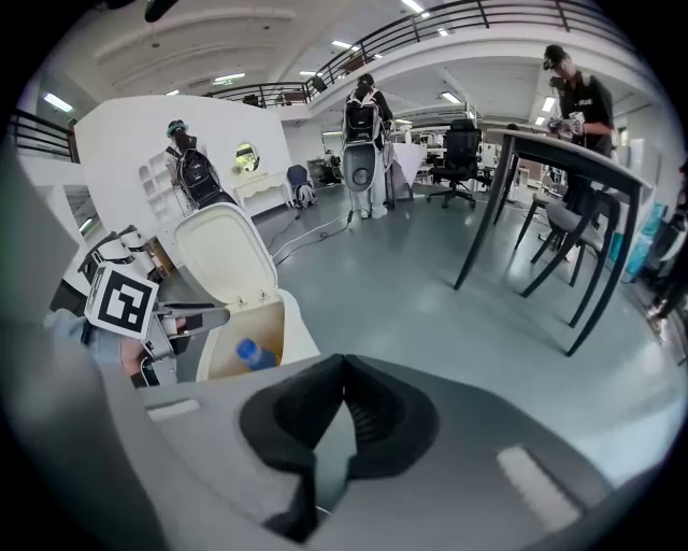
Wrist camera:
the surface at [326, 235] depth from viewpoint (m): 1.63
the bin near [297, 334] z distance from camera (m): 0.29
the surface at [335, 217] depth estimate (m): 2.03
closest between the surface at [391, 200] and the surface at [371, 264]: surface at [371, 264]
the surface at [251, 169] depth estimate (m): 2.57
